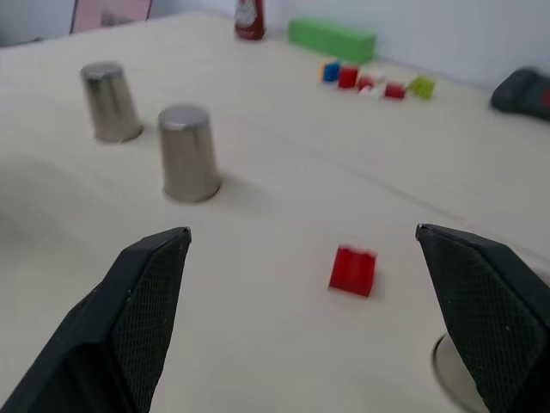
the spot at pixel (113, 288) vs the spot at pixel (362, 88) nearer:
the spot at pixel (113, 288)
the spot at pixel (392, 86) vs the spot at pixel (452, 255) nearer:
the spot at pixel (452, 255)
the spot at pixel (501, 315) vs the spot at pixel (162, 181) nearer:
the spot at pixel (501, 315)
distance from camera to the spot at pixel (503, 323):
2.6 inches
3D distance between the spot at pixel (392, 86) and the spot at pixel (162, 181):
15.8 inches
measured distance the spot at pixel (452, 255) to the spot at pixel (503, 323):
0.9 inches
